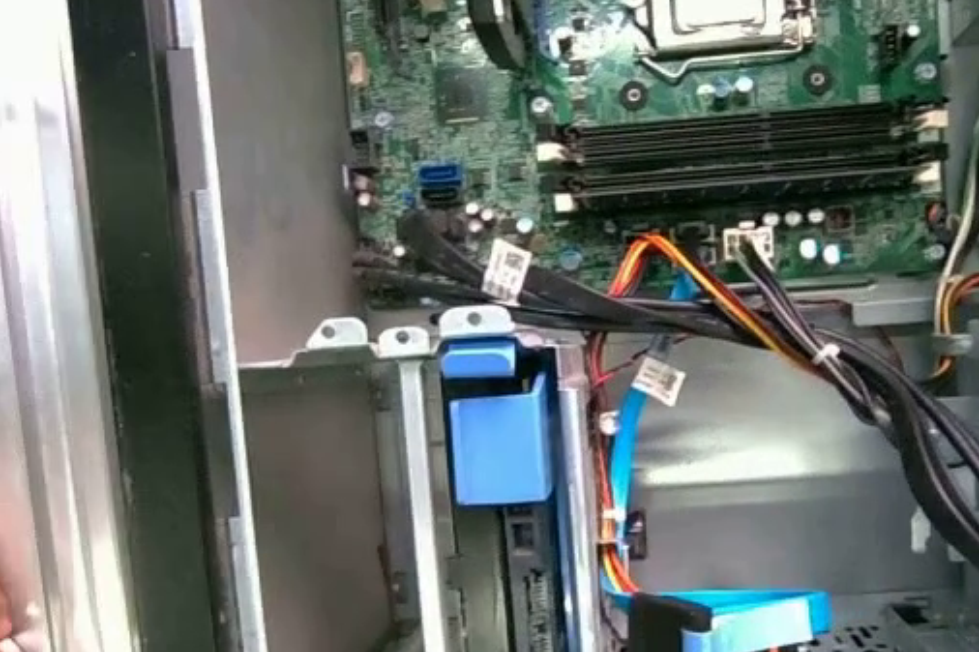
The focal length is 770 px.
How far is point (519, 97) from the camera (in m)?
0.316
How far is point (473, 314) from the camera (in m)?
0.184
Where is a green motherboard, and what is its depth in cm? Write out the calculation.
Position in the image: (796, 138)
Opposite edges: (349, 106), (939, 106)
Size in pixels = 939 - 349 = 590 px
Real size ~ 23.9 cm
Depth = focal length * real size / size in pixels = 770 * 23.9 / 590 = 31.2 cm
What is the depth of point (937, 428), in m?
0.246
